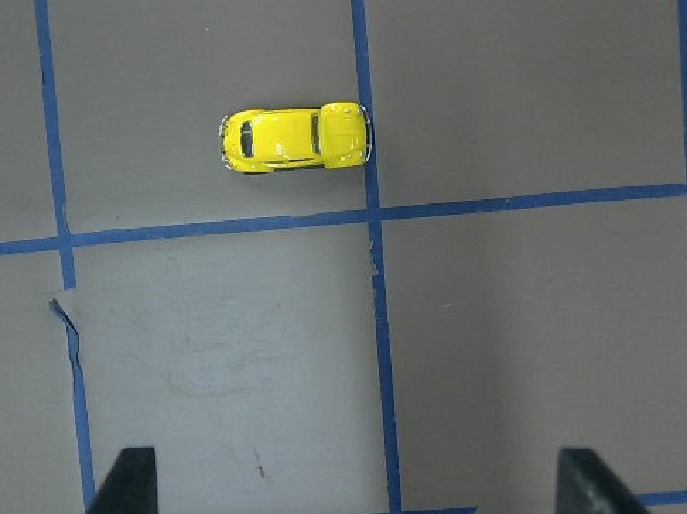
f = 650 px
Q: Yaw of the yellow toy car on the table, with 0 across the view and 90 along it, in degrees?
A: 3°
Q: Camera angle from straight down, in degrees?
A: 6°
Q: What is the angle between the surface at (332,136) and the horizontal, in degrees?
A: 9°
